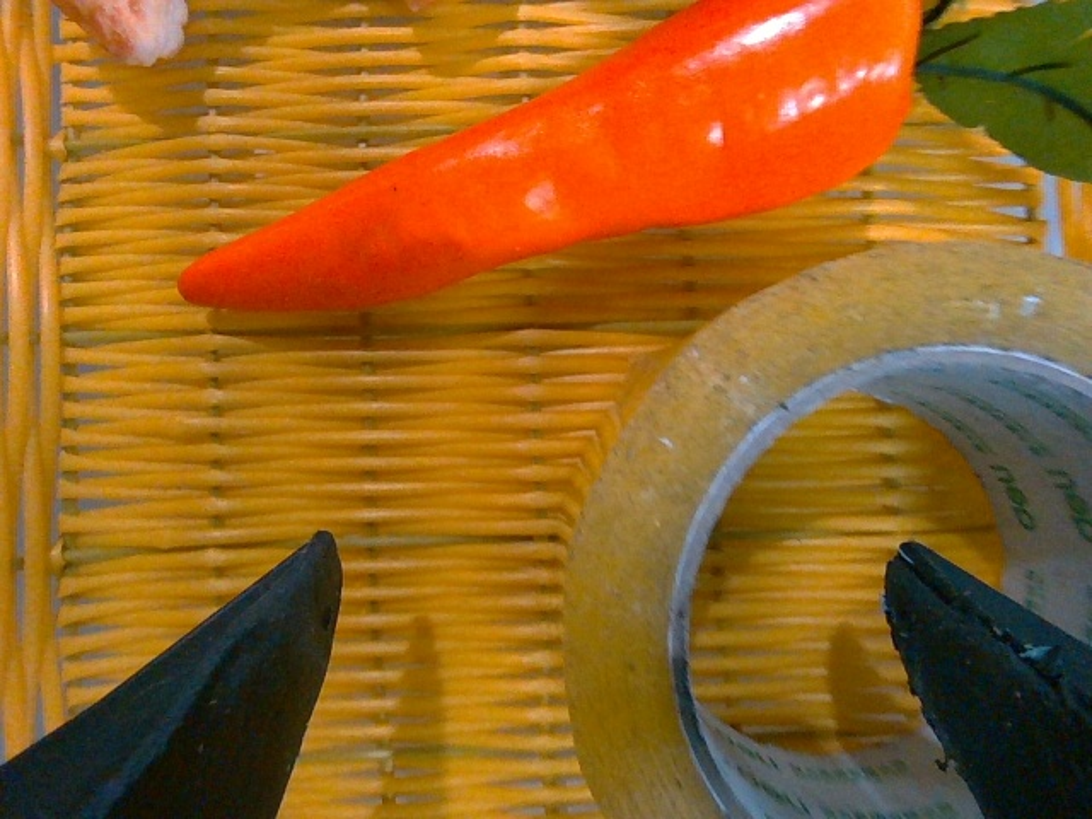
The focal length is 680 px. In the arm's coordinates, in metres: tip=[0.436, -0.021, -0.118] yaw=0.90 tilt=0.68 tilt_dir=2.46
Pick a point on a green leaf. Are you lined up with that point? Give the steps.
Green leaf: at (1010, 72)
Going straight down, the gripper lands at: (604, 562)
Error right in the picture ~ 0.070 m
Error up in the picture ~ 0.085 m
Picture right, in the arm's axes = (cos(yaw), sin(yaw)) = (cos(0.90), sin(0.90)) = (0.622, 0.783)
Picture up, in the arm's axes = (-sin(yaw), cos(yaw)) = (-0.783, 0.622)
Move = error right * picture right + error up * picture up = 0.070 * (0.622, 0.783) + 0.085 * (-0.783, 0.622) = (-0.023, 0.108) m
Target = tip + move = (0.436, -0.021) + (-0.023, 0.108) = (0.413, 0.087) m
Distance to move = sqrt((-0.023)**2 + 0.108**2) = 0.110 m
Lined up (within 0.02 m)? 0.110 >= 0.02, so no
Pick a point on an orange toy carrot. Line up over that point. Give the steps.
Orange toy carrot: at (744, 106)
Going straight down, the gripper lands at: (604, 562)
Error right in the picture ~ 0.022 m
Error up in the picture ~ 0.074 m
Picture right, in the arm's axes = (cos(yaw), sin(yaw)) = (cos(0.90), sin(0.90)) = (0.622, 0.783)
Picture up, in the arm's axes = (-sin(yaw), cos(yaw)) = (-0.783, 0.622)
Move = error right * picture right + error up * picture up = 0.022 * (0.622, 0.783) + 0.074 * (-0.783, 0.622) = (-0.044, 0.063) m
Target = tip + move = (0.436, -0.021) + (-0.044, 0.063) = (0.392, 0.042) m
Distance to move = sqrt((-0.044)**2 + 0.063**2) = 0.077 m
Lined up already (within 0.02 m)? 0.077 >= 0.02, so no
